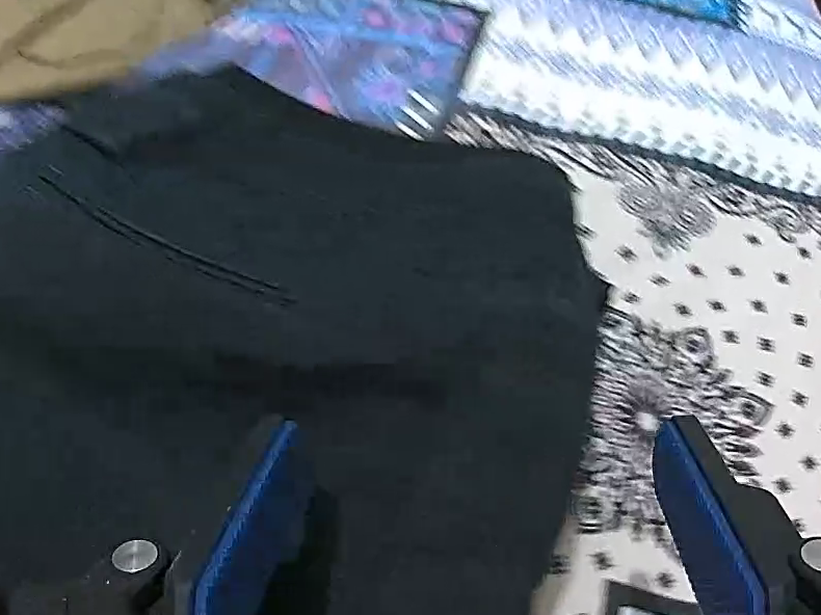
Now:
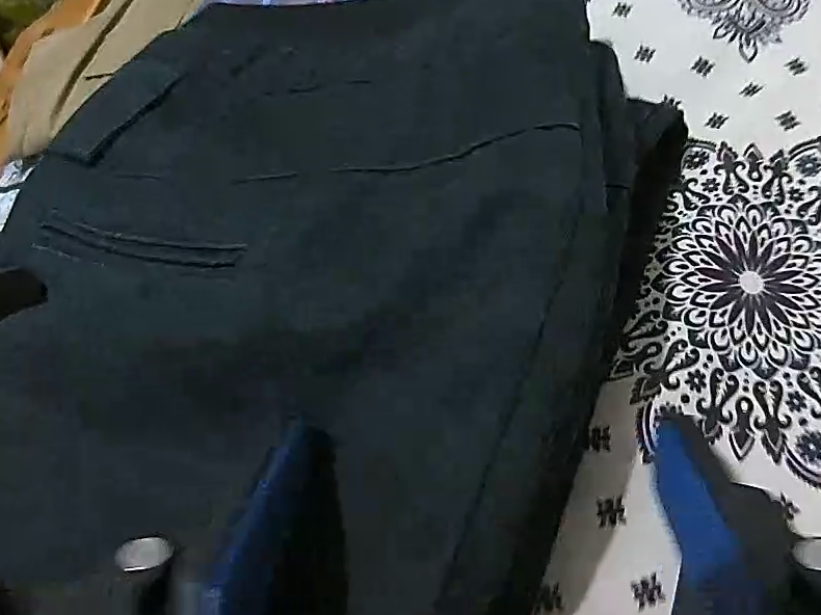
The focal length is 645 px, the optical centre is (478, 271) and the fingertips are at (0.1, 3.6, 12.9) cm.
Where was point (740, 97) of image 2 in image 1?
[650, 284]
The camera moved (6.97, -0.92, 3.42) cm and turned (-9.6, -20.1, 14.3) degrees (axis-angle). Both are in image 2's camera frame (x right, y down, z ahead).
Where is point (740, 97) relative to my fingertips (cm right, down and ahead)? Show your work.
Same point in image 1: (650, 284)
Lens distortion: too large to triangulate
Depth by eye ≈ 18.3 cm
Right of the camera ≈ 8.1 cm
Down from the camera ≈ -5.4 cm
From the fingertips = (right, down, depth) - fingertips = (8.1, -5.4, 18.3) - (0.1, 3.6, 12.9) = (8.0, -9.0, 5.4) cm
Between the fingers? no
